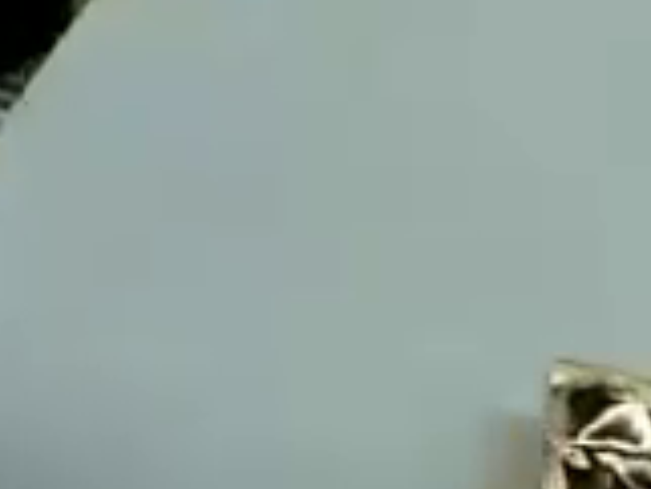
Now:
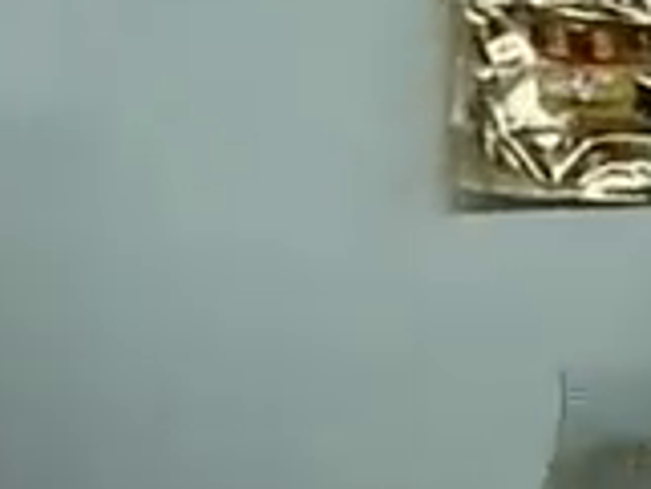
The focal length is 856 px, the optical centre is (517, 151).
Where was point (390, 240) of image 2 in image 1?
out of view
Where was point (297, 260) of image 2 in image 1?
out of view
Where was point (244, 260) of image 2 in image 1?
out of view
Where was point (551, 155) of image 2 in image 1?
out of view
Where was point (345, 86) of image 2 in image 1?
out of view
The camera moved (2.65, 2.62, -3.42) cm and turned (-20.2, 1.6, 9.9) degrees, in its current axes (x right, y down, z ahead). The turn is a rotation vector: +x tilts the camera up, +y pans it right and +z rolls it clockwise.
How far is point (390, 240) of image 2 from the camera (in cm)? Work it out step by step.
Same point in image 1: out of view, so can't triangulate
Depth: about 17.2 cm
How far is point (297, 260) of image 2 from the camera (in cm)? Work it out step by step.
Same point in image 1: out of view, so can't triangulate
Depth: about 16.6 cm
